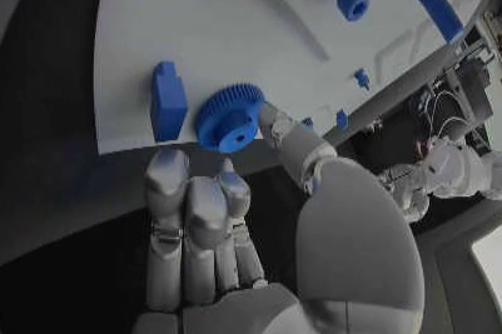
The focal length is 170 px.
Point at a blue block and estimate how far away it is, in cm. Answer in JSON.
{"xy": [168, 99], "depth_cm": 5.8}
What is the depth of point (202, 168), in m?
0.208
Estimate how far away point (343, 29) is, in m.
0.090
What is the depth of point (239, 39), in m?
0.076
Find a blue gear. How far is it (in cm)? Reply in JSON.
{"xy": [232, 116], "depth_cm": 11.4}
